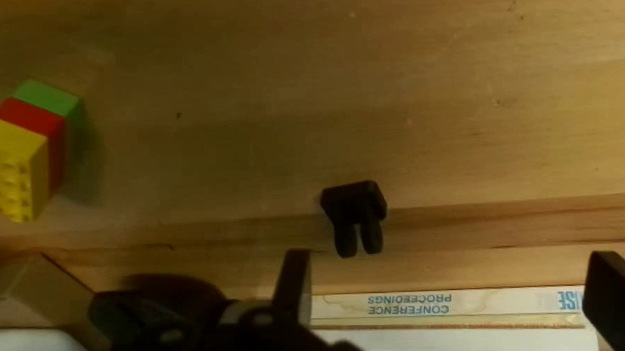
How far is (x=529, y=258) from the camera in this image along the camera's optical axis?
359 millimetres

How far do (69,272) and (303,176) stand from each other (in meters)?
0.275

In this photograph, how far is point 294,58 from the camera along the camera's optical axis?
0.283m

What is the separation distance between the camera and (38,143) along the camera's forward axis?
1.025 feet

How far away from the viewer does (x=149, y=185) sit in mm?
379

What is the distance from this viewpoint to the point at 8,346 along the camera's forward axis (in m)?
0.490

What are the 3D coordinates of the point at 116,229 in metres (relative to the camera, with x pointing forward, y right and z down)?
(0.426, -0.157, 0.044)

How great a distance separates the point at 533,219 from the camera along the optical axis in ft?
1.092

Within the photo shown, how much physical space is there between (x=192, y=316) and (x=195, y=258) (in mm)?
47

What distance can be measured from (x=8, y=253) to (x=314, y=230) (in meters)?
0.293

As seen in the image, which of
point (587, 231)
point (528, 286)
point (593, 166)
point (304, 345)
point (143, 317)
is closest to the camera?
point (304, 345)

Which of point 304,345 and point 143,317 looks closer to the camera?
point 304,345

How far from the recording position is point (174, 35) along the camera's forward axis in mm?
288

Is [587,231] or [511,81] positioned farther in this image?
[587,231]

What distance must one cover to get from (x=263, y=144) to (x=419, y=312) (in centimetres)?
18.1

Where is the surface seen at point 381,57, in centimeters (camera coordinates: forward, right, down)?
(27.1, 3.7, -6.2)

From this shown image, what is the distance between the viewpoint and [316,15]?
0.865 feet

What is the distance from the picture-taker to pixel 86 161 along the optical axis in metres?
0.374

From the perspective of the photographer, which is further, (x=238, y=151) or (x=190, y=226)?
(x=190, y=226)

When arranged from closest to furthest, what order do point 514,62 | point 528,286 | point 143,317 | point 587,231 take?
point 514,62, point 587,231, point 528,286, point 143,317

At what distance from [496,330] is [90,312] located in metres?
0.330

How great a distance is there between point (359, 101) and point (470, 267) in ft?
0.554

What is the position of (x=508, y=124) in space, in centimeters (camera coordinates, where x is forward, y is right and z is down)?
(28.4, 11.0, -2.9)
